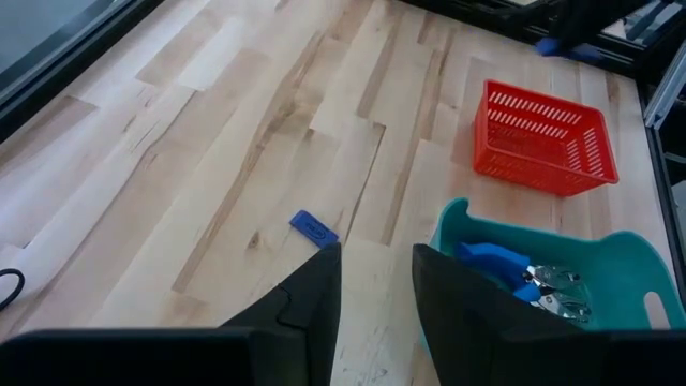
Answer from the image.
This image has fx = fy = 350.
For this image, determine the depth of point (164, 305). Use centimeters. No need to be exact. 30
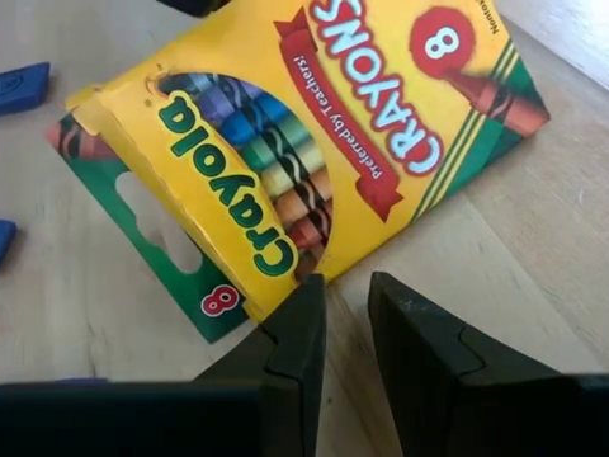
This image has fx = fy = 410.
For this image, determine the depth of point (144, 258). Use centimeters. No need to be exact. 13
